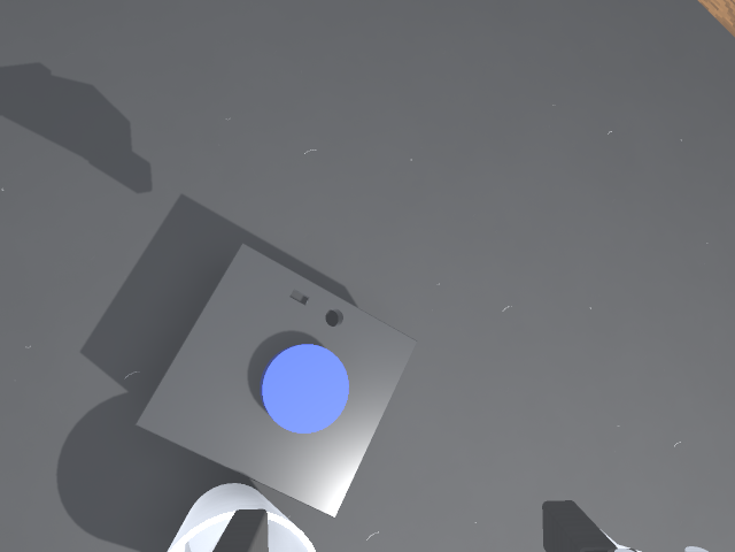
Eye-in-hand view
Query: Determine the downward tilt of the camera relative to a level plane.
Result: 72°
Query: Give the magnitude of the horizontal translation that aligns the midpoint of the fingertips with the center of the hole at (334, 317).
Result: 69 mm
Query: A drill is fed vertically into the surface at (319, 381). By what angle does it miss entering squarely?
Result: 0°
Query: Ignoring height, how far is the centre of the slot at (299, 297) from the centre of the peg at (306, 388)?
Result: 52 mm
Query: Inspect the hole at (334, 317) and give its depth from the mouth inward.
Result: 12 mm
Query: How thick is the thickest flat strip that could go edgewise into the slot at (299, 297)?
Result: 5 mm
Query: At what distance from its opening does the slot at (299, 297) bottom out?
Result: 5 mm
